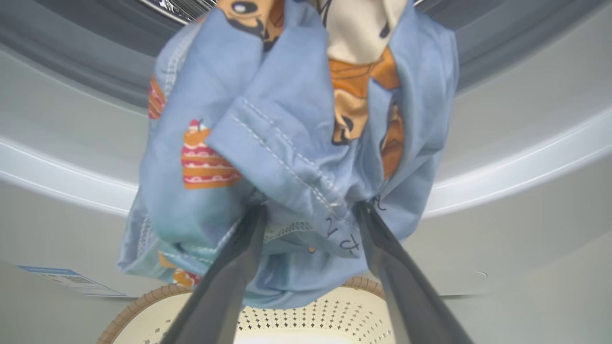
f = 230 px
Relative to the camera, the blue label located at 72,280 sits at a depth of 23 centimeters.
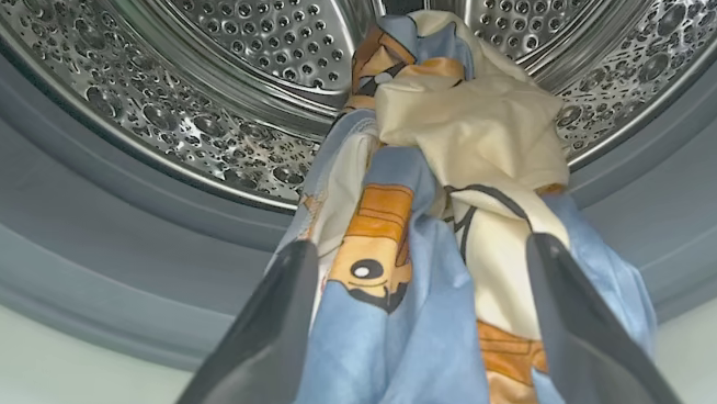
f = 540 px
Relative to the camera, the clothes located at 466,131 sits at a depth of 18 centimeters.
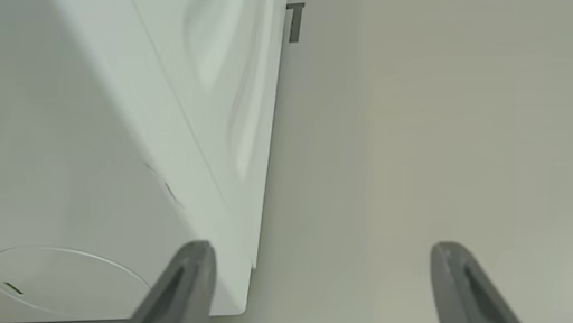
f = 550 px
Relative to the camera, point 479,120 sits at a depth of 56 centimeters.
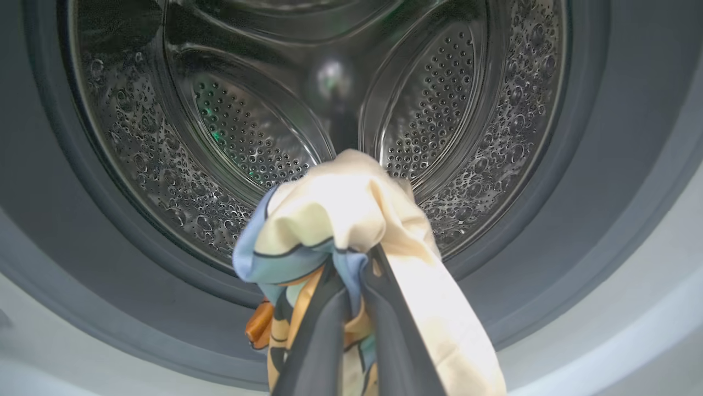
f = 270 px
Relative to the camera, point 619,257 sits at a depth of 14 centimeters.
